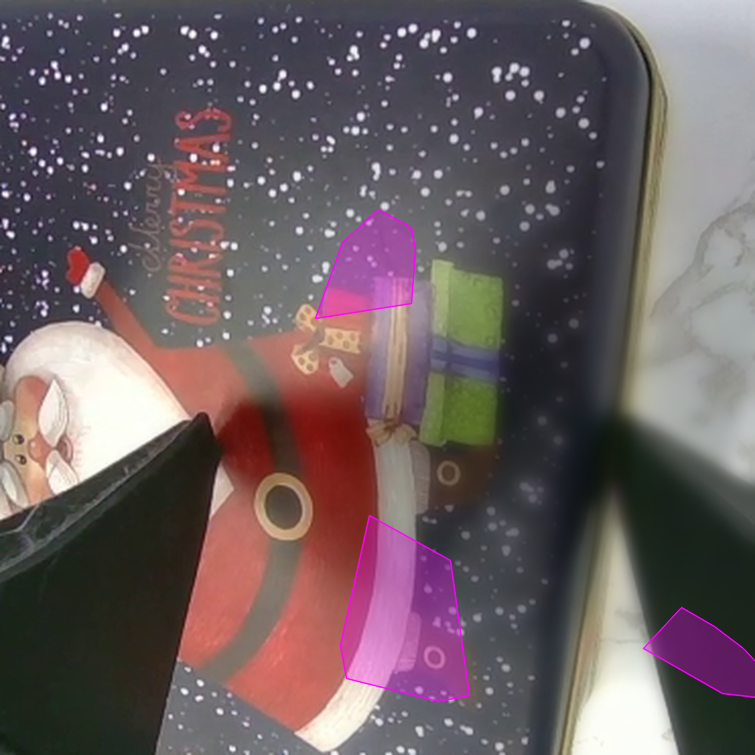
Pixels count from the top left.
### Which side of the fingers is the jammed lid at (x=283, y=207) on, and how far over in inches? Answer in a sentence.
The arm's lateral step to align the jaws with the jammed lid at (x=283, y=207) is 1 inch left.

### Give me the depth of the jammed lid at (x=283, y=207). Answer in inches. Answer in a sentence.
The jammed lid at (x=283, y=207) appears at a camera distance of 6 inches.

